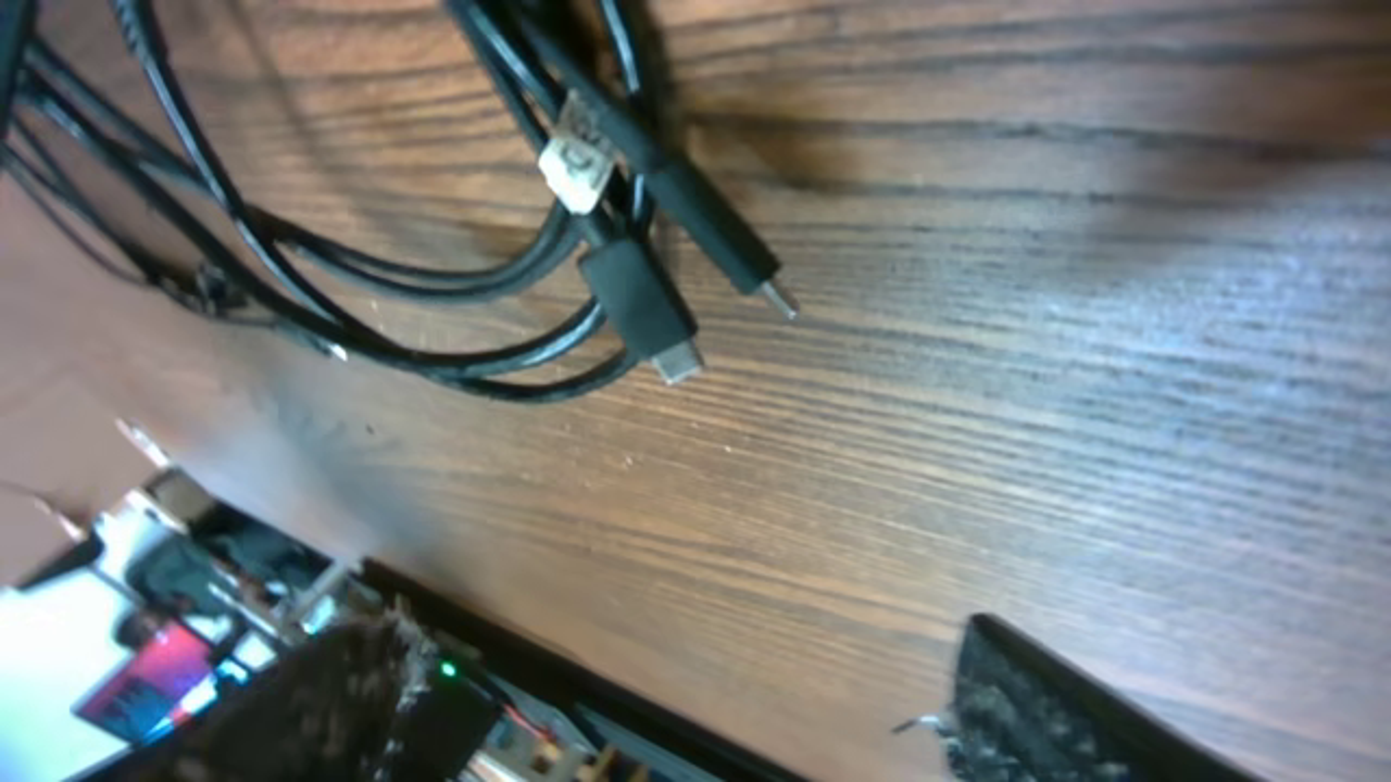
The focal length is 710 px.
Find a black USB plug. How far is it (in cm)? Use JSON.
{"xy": [624, 274], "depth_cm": 11.9}
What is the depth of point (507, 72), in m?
0.114
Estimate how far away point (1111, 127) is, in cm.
8.4
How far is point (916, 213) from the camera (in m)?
0.105
